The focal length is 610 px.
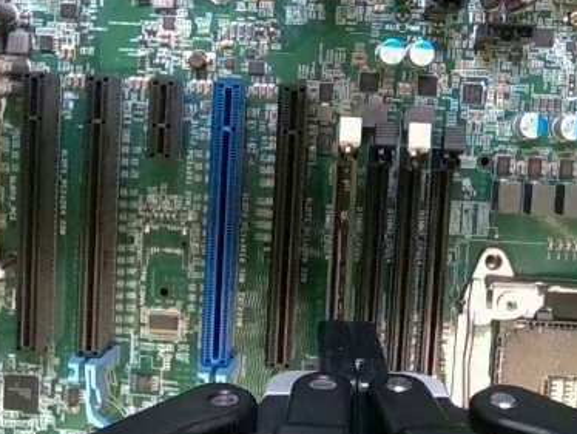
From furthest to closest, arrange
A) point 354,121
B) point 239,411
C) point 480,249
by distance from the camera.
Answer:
point 480,249, point 354,121, point 239,411

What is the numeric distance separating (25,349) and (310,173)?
0.11 metres

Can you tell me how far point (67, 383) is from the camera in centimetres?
21.1

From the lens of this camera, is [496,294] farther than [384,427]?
Yes

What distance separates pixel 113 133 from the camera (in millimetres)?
196

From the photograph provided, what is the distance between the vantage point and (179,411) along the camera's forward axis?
0.10 metres

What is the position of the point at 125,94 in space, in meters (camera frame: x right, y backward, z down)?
(-0.053, -0.198, -0.040)

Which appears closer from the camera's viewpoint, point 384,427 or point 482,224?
point 384,427

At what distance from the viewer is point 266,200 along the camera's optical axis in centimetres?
19.9

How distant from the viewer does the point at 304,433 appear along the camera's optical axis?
0.09 m

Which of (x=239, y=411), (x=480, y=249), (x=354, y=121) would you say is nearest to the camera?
(x=239, y=411)

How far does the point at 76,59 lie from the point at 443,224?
131 mm

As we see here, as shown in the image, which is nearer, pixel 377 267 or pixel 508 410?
pixel 508 410

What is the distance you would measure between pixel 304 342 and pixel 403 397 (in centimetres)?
9.4

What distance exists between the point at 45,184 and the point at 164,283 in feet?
0.17

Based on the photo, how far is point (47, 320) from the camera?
20.6 cm

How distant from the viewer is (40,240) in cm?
20.1

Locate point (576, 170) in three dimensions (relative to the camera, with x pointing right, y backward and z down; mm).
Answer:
(93, -194, -15)

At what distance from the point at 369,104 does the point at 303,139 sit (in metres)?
0.02

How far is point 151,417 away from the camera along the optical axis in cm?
10.1

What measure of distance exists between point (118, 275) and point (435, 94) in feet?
0.40

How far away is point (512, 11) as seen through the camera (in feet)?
0.62

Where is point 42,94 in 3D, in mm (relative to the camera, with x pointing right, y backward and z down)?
(-78, -190, -39)
